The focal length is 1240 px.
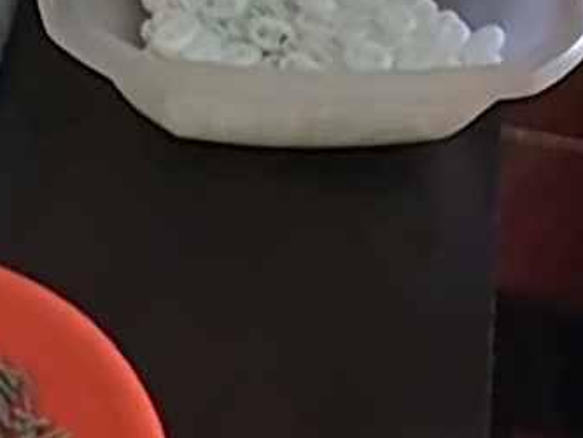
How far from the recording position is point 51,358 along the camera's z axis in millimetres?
392

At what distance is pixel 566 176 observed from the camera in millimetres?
785

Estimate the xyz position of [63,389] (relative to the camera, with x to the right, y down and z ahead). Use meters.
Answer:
(-0.071, 0.053, 0.388)

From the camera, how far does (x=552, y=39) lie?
478 millimetres

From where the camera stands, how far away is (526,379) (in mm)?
726

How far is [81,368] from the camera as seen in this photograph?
38.8 cm

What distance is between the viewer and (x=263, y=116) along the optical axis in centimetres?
47.0

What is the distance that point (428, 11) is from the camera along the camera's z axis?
0.537 m

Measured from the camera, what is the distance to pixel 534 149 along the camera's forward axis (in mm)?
773

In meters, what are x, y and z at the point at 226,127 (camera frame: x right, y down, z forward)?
(-0.025, -0.036, 0.482)

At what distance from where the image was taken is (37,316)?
1.305 ft
